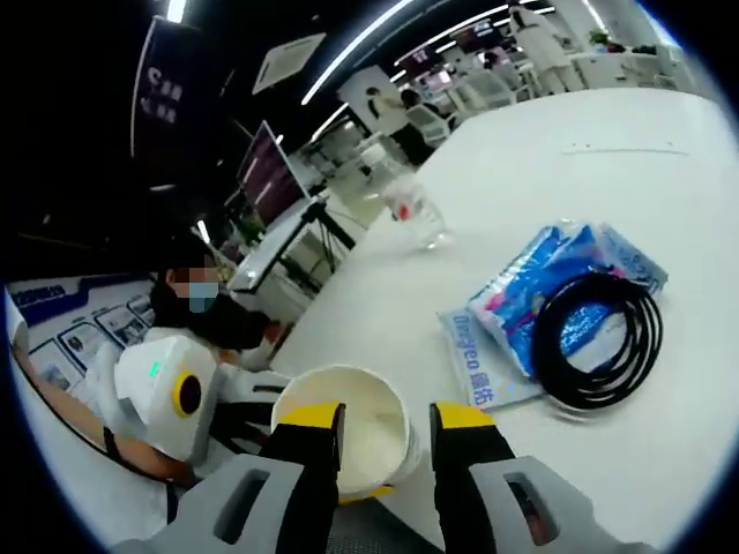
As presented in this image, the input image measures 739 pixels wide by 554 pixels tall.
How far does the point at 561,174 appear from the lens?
279 millimetres

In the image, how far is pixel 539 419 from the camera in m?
0.13

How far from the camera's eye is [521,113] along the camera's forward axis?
1.844 ft

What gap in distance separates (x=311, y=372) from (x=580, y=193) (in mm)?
377

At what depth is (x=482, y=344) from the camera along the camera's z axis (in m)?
0.20

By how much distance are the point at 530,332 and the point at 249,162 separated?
28.83 inches

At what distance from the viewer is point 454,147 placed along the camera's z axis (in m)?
0.67

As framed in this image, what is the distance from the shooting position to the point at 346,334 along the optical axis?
366 millimetres

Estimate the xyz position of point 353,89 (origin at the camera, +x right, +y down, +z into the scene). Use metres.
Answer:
(-0.512, -3.873, 3.579)

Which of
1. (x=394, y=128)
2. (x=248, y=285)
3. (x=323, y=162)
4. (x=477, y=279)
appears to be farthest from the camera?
(x=323, y=162)

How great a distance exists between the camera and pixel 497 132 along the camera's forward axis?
0.56 metres

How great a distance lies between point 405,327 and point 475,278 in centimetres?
10.3

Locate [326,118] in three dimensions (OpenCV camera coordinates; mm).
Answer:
(-1113, -3502, 4066)

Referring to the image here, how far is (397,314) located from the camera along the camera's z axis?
0.32m

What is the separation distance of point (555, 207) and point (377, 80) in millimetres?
4910

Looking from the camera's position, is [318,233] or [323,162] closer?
[318,233]

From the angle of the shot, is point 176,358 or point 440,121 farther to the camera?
point 440,121

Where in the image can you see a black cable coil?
[595,341]

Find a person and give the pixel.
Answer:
(191, 300)

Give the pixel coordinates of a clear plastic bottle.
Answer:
[410, 208]

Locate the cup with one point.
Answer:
(346, 433)
